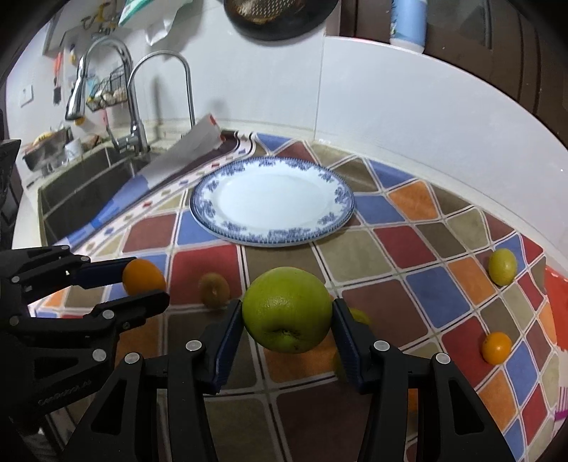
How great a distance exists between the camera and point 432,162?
0.937 ft

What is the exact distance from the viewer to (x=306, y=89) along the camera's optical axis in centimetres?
31.2

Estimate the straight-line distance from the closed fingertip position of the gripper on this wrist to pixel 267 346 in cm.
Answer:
3.2

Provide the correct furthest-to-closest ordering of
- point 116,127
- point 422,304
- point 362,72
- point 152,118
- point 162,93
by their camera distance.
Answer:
point 116,127, point 152,118, point 162,93, point 362,72, point 422,304

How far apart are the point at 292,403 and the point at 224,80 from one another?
53.8cm

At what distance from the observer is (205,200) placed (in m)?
0.27

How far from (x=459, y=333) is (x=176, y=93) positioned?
0.73 metres

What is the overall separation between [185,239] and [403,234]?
10.50 inches

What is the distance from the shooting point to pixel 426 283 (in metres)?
0.20

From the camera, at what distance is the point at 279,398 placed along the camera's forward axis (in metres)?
0.12

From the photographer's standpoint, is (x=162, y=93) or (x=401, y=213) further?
(x=162, y=93)

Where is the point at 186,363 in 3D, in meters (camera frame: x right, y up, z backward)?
(-0.035, -0.042, -0.063)

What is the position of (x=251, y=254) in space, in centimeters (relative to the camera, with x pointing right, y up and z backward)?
(-3.6, -1.0, -21.9)

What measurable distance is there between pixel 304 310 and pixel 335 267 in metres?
0.12

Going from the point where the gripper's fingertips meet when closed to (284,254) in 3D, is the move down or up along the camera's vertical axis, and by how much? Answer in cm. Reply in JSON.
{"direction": "up", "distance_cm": 2.7}

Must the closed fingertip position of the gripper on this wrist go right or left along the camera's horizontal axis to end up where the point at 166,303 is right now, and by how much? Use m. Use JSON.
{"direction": "left", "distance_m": 0.080}

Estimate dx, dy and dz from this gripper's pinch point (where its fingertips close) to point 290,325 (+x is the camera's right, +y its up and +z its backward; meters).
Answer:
(0.000, -0.001, 0.034)

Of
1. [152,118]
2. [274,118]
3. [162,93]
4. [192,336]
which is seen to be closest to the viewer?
[192,336]

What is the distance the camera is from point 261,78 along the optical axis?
0.33m

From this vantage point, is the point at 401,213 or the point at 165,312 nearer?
the point at 165,312

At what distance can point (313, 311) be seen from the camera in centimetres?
9.6

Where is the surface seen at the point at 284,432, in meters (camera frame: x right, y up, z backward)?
(-0.002, -0.124, -0.105)

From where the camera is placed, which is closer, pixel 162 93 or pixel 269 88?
pixel 269 88

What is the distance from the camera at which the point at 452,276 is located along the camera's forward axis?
20.6 centimetres

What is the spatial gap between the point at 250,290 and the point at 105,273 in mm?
111

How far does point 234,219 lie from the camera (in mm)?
252

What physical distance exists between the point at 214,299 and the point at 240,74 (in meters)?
0.43
